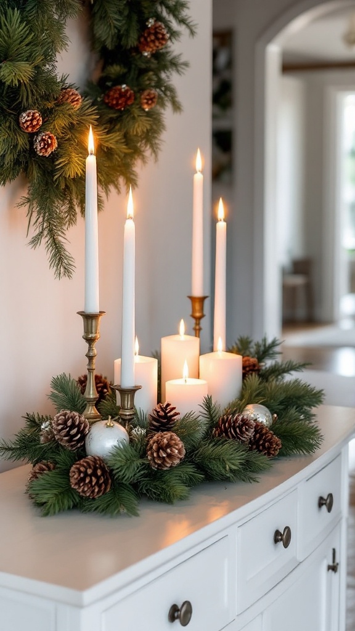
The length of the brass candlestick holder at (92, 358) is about 0.15 metres.
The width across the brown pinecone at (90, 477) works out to 0.05 metres.
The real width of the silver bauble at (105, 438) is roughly 0.06 metres.
